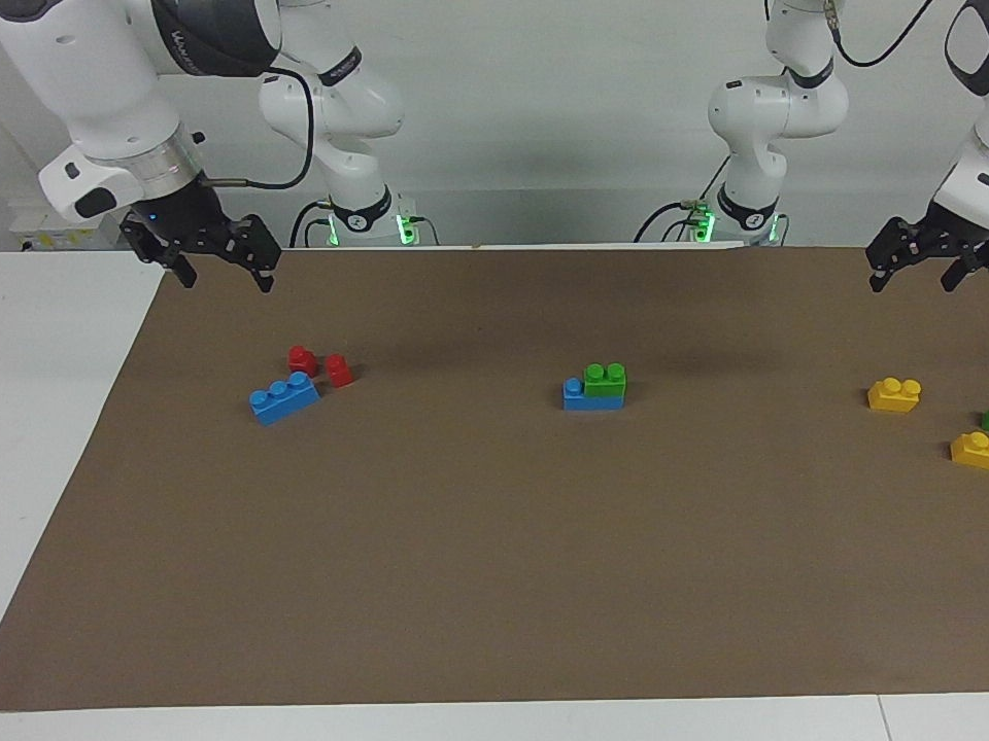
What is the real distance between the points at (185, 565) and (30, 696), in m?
0.209
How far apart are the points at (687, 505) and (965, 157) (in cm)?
56.1
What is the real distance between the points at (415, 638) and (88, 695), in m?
0.397
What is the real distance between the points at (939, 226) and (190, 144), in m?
0.754
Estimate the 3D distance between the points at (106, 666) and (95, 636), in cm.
4.5
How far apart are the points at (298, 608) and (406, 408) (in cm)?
33.0
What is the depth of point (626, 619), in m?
0.841
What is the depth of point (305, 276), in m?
1.186
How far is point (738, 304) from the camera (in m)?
1.168
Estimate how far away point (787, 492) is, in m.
0.948
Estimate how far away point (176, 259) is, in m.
0.696
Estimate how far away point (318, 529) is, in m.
0.902
